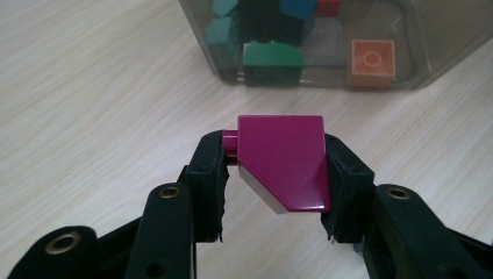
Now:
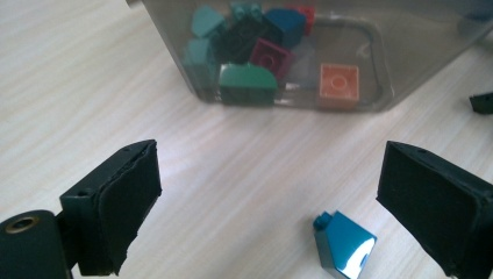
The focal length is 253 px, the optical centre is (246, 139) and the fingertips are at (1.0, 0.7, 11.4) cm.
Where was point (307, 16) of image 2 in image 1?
out of view
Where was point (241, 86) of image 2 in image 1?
[265, 65]
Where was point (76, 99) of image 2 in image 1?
[99, 84]
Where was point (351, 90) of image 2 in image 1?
[386, 65]
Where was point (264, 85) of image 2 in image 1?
[290, 63]
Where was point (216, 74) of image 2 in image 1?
[240, 54]
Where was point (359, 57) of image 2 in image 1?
[390, 32]
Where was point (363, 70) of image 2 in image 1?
[397, 45]
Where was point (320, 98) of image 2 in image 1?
[352, 75]
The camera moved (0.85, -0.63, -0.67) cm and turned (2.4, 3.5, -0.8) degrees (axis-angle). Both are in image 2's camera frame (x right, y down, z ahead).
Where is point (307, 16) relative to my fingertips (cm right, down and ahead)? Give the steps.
In image 1: out of view, so can't triangulate
Estimated depth ≈ 13.4 cm
Right of the camera = (x − centre x) × depth / focal length = (307 − 246) × 13.4 / 253 = 3.2 cm
Down from the camera = (y − centre y) × depth / focal length = (16 − 139) × 13.4 / 253 = -6.5 cm
From the fingertips = (right, down, depth) − fingertips = (3.2, -6.5, 13.4) − (1.0, 0.7, 11.4) = (2.2, -7.2, 2.0) cm
Between the fingers? no
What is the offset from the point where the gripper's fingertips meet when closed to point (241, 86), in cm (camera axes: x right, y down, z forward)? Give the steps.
In image 1: (265, 65)
Lens distortion: small
With the camera's turn undone = (265, 65) rotated by (-2.4, -3.5, 0.8) degrees = (250, 77)
Parallax in x = 250 − 241 = 9 px, too small to triangulate
Estimated depth ≈ 20.5 cm
Right of the camera = (x − centre x) × depth / focal length = (241 − 246) × 20.5 / 253 = -0.4 cm
Down from the camera = (y − centre y) × depth / focal length = (86 − 139) × 20.5 / 253 = -4.3 cm
From the fingertips = (right, down, depth) − fingertips = (-0.4, -4.3, 20.5) − (1.0, 0.7, 11.4) = (-1.4, -5.0, 9.1) cm
Between the fingers? no
